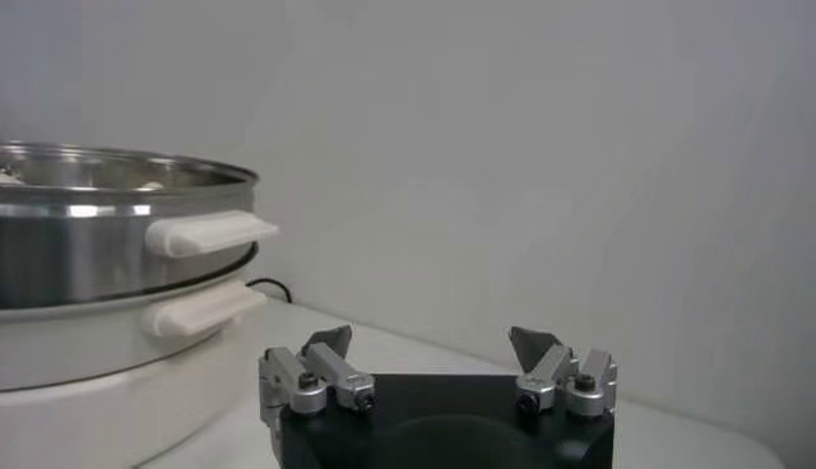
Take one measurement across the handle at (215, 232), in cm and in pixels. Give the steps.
Actual span ≈ 9.3 cm
Opposite edges: (145, 241), (276, 225)
Apparent span = √((276 - 145)² + (241 - 225)²) = 132 px
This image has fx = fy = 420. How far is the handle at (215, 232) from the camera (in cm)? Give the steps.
Depth = focal length × actual span / apparent span = 420 × 9.3 / 132 = 29.6 cm
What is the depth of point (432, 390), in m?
0.158
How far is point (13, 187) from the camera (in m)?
0.231
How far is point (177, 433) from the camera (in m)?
0.341
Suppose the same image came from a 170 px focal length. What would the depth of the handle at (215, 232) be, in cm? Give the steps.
Depth = focal length × actual span / apparent span = 170 × 9.3 / 132 = 12.0 cm
